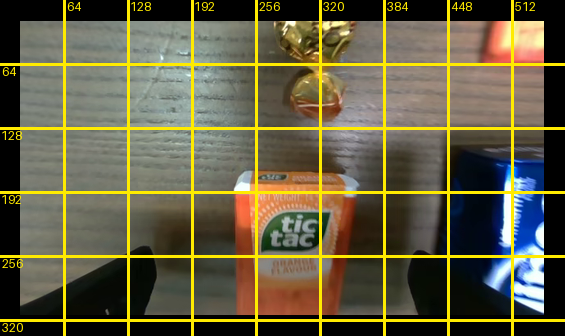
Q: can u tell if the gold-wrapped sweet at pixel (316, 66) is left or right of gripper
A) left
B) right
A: B) right
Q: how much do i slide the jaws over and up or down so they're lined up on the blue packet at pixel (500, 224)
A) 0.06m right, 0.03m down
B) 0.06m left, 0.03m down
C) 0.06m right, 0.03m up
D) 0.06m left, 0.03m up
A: C) 0.06m right, 0.03m up
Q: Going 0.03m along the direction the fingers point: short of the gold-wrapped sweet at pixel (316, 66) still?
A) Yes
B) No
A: B) No
